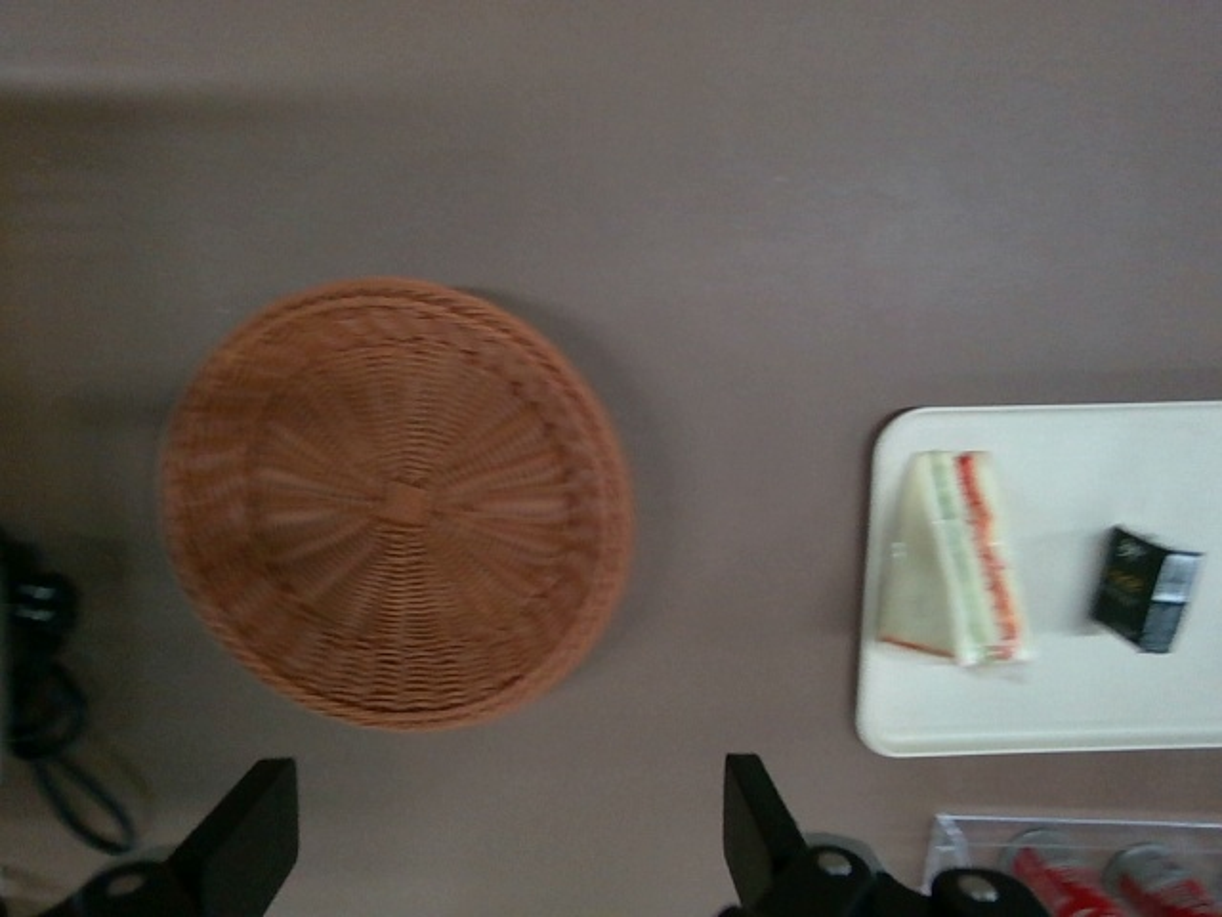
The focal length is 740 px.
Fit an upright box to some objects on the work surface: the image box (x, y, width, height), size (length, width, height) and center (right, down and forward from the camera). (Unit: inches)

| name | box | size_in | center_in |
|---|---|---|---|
| round wicker basket | [162, 279, 470, 451] | [11.2, 11.2, 2.1] | [-5.3, 1.3, 19.3] |

